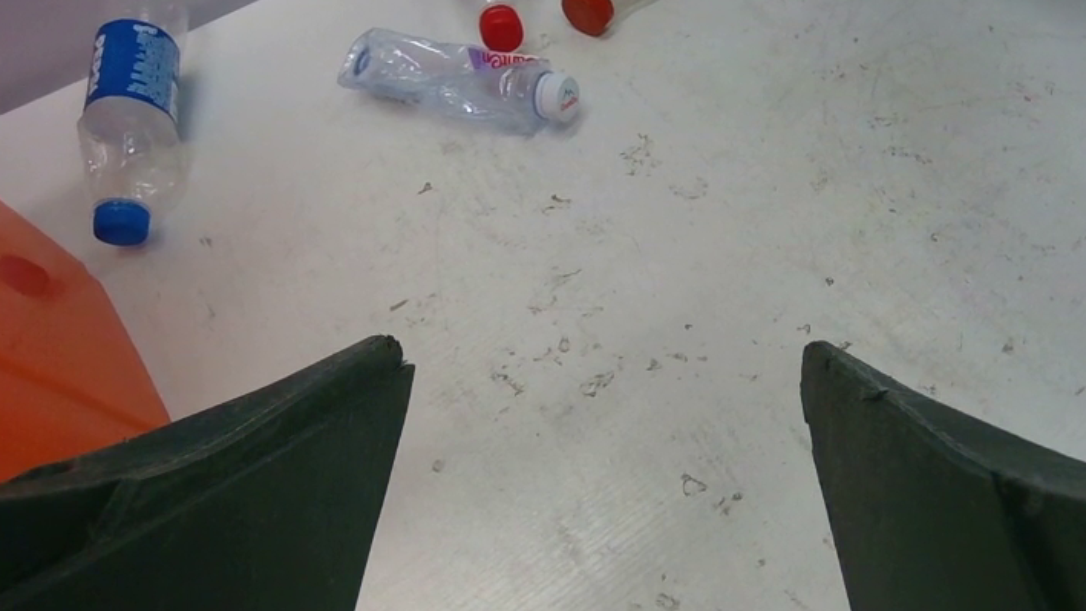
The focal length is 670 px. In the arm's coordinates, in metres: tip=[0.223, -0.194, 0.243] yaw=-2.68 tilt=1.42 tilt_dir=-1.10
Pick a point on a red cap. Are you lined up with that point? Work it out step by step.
Red cap: pixel (587, 6)
Where the gripper would land if lowered straight down: (631, 533)
Error right in the image: about -0.036 m
Error up in the image: about 0.376 m
Image right, in the arm's axes = (cos(yaw), sin(yaw)) = (cos(-2.68), sin(-2.68)) = (-0.895, -0.445)
Image up, in the arm's axes = (-sin(yaw), cos(yaw)) = (0.445, -0.895)
Move = error right * image right + error up * image up = -0.036 * (-0.895, -0.445) + 0.376 * (0.445, -0.895) = (0.200, -0.321) m
Goal = tip + move = (0.223, -0.194) + (0.200, -0.321) = (0.423, -0.515) m
Distance to move = sqrt(0.200^2 + (-0.321)^2) = 0.378 m
Lined up (within 0.02 m)? 0.378 >= 0.02, so no
